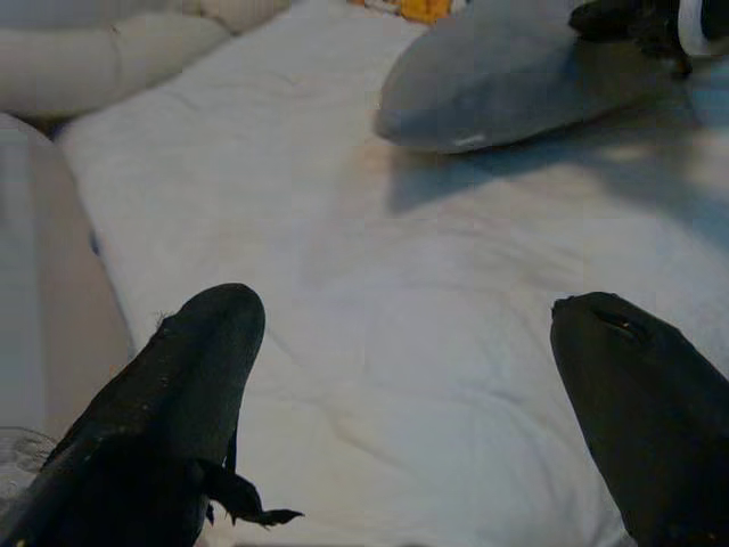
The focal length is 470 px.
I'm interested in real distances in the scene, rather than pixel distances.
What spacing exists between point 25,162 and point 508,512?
71.7 cm

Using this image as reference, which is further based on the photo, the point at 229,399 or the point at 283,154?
the point at 283,154

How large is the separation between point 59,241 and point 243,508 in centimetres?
56.9

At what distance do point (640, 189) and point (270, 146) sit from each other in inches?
18.41

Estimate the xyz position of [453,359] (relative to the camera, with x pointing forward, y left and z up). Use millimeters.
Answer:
(374, -67, -65)

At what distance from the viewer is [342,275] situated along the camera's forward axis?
46.2 centimetres

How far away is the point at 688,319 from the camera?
0.364m

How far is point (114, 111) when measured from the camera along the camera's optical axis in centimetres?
88.3

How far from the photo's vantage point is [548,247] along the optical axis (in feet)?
1.400

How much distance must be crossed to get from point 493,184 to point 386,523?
1.130 feet

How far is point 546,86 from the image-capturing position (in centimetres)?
41.7

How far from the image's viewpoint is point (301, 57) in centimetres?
84.8

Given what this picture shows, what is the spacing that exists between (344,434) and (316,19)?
88.0 cm

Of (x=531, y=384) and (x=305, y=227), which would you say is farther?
(x=305, y=227)

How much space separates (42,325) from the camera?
40.0 cm

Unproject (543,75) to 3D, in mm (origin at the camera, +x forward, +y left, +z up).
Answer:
(414, -156, 181)

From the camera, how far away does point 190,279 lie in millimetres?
510

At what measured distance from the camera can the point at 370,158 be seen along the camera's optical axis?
0.580m

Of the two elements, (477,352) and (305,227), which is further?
(305,227)

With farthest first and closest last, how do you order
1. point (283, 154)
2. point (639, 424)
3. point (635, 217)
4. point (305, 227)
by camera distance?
point (283, 154)
point (305, 227)
point (635, 217)
point (639, 424)

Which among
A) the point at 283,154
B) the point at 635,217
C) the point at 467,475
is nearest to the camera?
the point at 467,475

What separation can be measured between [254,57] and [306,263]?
597 mm

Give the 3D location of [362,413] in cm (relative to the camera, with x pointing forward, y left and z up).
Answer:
(36.0, 0.5, -10.3)
